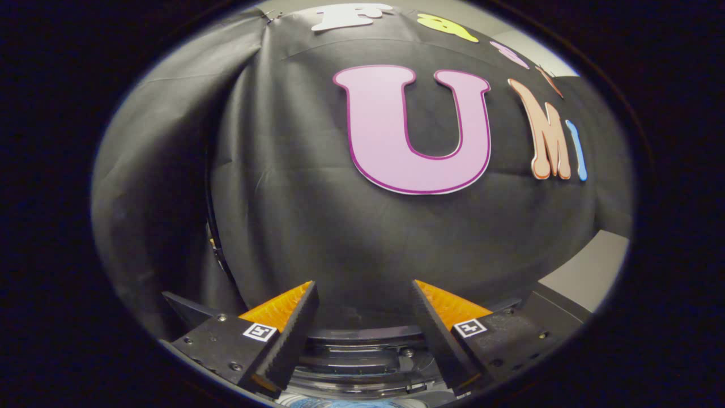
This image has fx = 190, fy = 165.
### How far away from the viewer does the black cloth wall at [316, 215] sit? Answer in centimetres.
Looks like 32.6 cm.

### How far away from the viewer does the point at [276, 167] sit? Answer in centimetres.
Looks like 29.8 cm.

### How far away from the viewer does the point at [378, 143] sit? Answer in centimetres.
Looks like 29.3 cm.

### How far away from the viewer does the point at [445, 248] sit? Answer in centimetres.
Looks like 33.4 cm.

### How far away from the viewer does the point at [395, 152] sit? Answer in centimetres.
Looks like 29.6 cm.

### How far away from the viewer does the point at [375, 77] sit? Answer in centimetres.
Looks like 25.2 cm.

